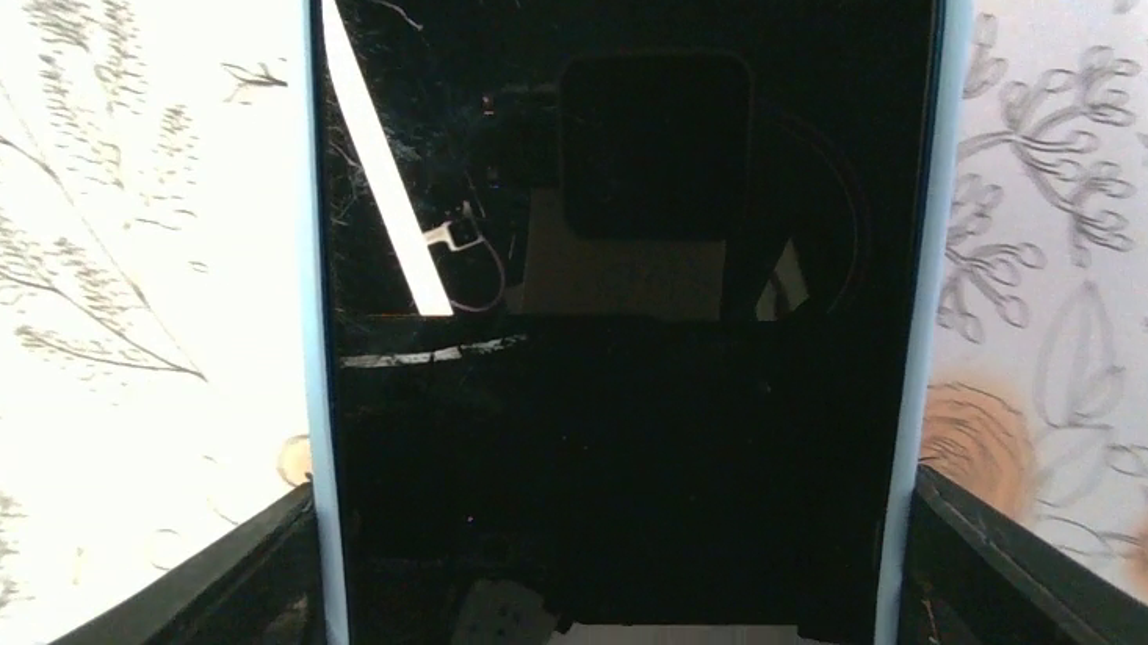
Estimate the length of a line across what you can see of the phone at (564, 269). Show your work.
Actual span ≈ 7.8 cm
Opposite edges: (306, 269), (938, 269)
Span in the image = 938 - 306 = 632 px
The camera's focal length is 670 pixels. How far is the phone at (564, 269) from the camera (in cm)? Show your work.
Depth = focal length × actual span / span in the image = 670 × 7.8 / 632 = 8.3 cm
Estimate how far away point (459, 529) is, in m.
0.090
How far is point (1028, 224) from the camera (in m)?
0.111
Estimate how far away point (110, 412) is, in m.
0.091
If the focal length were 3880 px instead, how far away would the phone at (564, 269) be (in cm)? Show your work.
Depth = focal length × actual span / span in the image = 3880 × 7.8 / 632 = 47.9 cm
